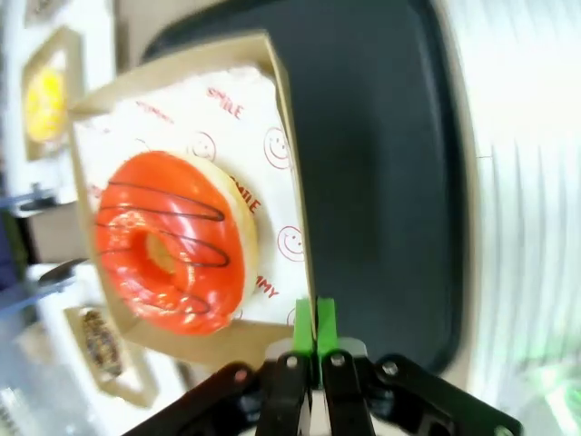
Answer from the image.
**Estimate the camera's range to the red-glazed donut at 173,243.**
Its depth is about 129 mm.

**Not the pixel distance, the real one: how far is the point at 77,254 from the red-glazed donut at 173,243?**
Best guess: 342 mm.

**quick check: the point at 394,244 or the brown cardboard holder at 295,194 closer to cam?**
The brown cardboard holder at 295,194 is nearer the lens.

